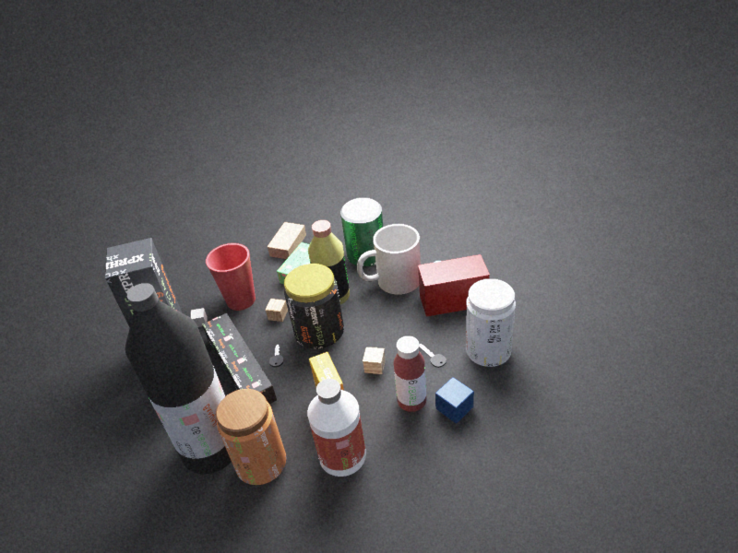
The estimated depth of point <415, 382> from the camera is 35.3 in.
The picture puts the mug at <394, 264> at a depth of 42.6 in.
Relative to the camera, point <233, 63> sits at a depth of 76.6 in.
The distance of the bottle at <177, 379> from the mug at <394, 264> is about 17.4 in.
